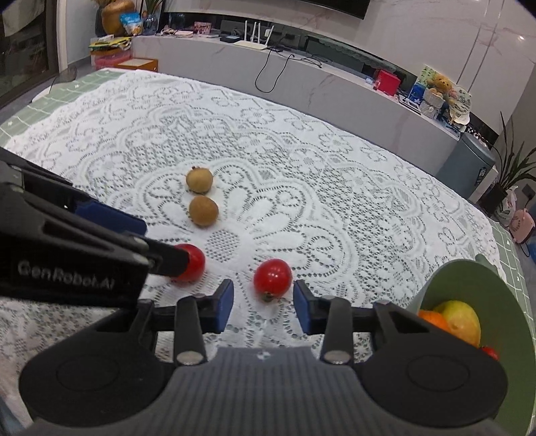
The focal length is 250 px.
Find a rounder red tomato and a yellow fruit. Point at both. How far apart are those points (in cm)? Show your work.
Rounder red tomato: at (272, 279), depth ≈ 18.0 cm
Yellow fruit: at (203, 211), depth ≈ 21.5 cm
Difference in the image plane ≈ 7.8 cm
Depth difference = 21.5 − 18.0 = 3.5 cm
Total distance = √(difference in the image plane² + depth difference²) = √(7.8² + 3.5²) = 8.5 cm
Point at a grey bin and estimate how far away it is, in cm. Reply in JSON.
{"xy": [469, 161], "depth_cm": 94.6}
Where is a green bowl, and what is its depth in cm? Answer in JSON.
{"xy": [471, 282], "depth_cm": 16.0}
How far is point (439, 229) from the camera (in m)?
0.304
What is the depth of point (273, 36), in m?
1.297
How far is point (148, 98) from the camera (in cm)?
38.2
